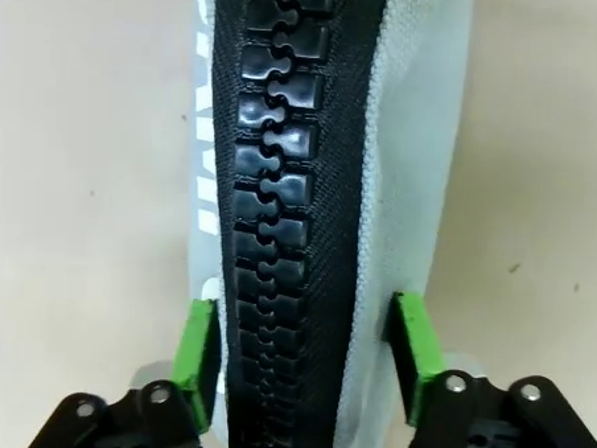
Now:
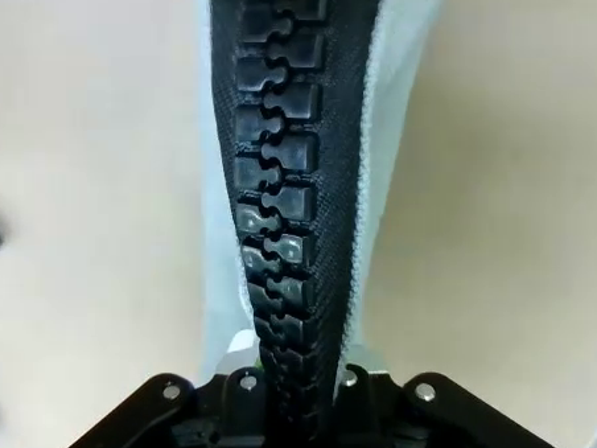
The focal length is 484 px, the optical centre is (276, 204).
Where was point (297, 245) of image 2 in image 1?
moved
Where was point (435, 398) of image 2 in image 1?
on the gripper
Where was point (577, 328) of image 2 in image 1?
hidden
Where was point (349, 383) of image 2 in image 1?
on the gripper
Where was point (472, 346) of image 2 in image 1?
out of view
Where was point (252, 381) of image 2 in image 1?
on the gripper
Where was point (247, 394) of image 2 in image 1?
on the gripper
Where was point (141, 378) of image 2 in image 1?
out of view
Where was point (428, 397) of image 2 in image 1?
on the gripper
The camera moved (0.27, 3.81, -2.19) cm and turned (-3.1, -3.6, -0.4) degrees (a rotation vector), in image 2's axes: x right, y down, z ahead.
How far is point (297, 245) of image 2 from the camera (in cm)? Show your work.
Match in image 1: it moved, so can't triangulate
Estimated depth ≈ 8.3 cm
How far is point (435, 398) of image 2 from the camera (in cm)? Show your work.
Match in image 1: it moves with the camera, so can't triangulate
Estimated depth ≈ 9.8 cm
